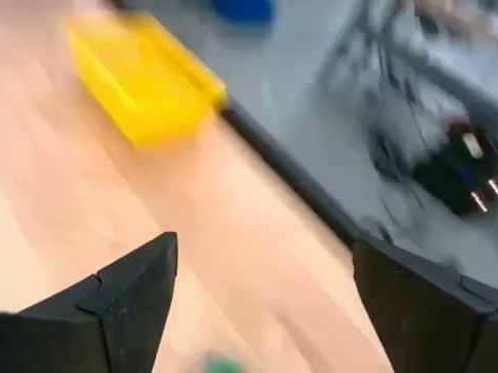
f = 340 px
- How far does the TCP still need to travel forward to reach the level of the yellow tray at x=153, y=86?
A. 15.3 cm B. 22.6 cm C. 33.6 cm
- C.
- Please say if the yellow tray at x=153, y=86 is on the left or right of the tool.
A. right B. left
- B.
